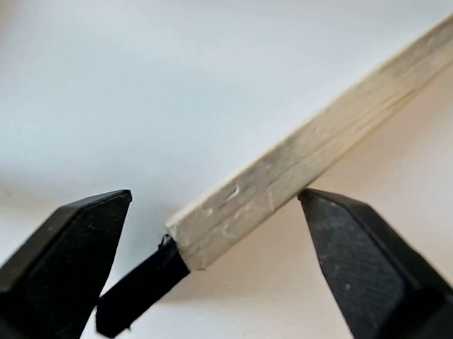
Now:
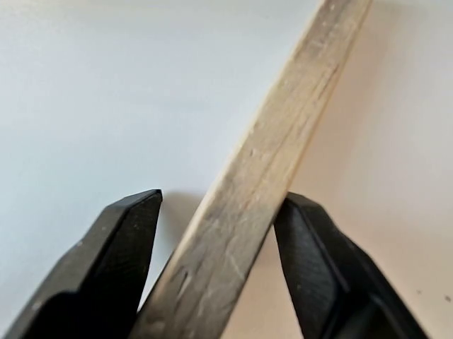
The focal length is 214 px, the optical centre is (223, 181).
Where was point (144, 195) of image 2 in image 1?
on the gripper
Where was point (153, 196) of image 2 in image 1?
on the gripper
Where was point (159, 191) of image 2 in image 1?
on the gripper
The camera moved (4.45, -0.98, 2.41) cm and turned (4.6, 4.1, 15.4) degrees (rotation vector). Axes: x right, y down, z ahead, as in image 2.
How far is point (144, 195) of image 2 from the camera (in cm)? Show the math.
In image 1: it moves with the camera, so can't triangulate
Estimated depth ≈ 8.2 cm
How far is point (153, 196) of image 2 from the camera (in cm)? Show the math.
In image 1: it moves with the camera, so can't triangulate
Estimated depth ≈ 8.6 cm
